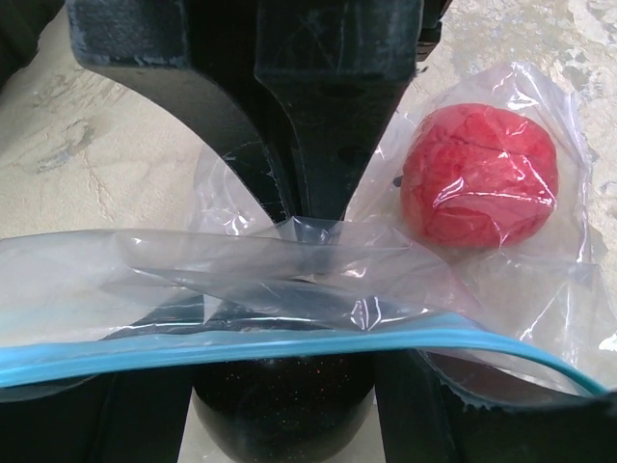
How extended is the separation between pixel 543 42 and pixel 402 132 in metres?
0.129

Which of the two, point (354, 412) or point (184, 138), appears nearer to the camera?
point (354, 412)

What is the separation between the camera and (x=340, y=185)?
108mm

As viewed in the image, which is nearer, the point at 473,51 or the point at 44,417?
the point at 44,417

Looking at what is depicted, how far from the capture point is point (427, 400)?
80mm

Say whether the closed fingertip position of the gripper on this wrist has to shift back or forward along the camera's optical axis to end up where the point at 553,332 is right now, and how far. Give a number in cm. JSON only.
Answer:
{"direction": "forward", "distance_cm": 4.1}

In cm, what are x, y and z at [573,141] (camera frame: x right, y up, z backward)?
(15.4, 5.2, -24.1)

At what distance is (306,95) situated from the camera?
0.216ft

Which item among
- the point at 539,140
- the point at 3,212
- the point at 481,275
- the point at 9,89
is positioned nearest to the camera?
the point at 539,140

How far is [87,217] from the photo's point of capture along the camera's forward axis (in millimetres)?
238

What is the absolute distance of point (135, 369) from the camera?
88 millimetres

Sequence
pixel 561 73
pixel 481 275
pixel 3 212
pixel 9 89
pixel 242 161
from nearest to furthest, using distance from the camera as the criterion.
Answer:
pixel 242 161 < pixel 481 275 < pixel 3 212 < pixel 561 73 < pixel 9 89

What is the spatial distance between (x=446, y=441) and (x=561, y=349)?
0.484 ft

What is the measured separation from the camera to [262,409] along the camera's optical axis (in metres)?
0.111

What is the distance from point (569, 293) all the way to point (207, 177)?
199mm

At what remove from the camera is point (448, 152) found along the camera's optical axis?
0.178 metres

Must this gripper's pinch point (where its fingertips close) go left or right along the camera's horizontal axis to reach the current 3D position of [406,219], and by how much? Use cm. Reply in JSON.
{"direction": "right", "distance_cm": 5.5}

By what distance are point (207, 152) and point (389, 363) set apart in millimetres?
185

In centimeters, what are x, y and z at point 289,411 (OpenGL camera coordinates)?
(-0.5, -4.8, -11.2)

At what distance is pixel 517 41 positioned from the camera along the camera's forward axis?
0.285 meters

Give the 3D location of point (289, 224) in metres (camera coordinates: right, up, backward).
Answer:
(-0.006, 0.002, -0.129)

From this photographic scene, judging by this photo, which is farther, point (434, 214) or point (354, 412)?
point (434, 214)

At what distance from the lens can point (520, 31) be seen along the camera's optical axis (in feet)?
0.952

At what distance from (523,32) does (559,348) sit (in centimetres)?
22.1

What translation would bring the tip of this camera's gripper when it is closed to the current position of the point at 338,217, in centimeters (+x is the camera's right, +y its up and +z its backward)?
(1.7, 2.9, 2.3)

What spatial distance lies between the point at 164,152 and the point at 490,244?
0.193 metres

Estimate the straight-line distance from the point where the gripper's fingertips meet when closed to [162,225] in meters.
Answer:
0.115
